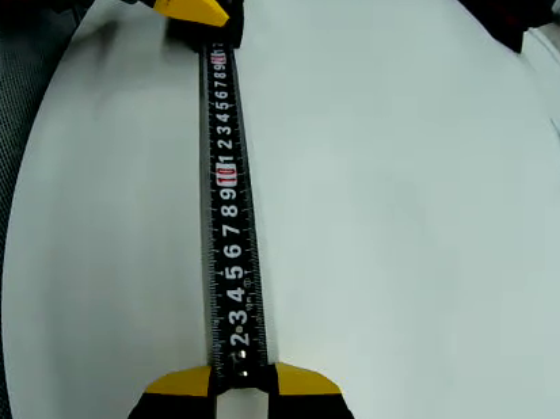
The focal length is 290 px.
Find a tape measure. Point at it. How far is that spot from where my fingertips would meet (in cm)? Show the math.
Where the fingertips would meet: at (250, 352), depth ≈ 12.5 cm
Tape measure: at (232, 267), depth ≈ 11.9 cm
Ahead = object depth − fingertip depth = 11.9 − 12.5 = -0.6 cm
Right of the fingertips ≈ -0.8 cm
Down from the fingertips ≈ -4.3 cm
Total distance = √(ahead² + right² + down²) = √((-0.6)² + (-0.8)² + (-4.3)²) = 4.4 cm
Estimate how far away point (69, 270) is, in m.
0.14
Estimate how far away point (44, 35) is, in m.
0.21
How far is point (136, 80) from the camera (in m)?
0.18
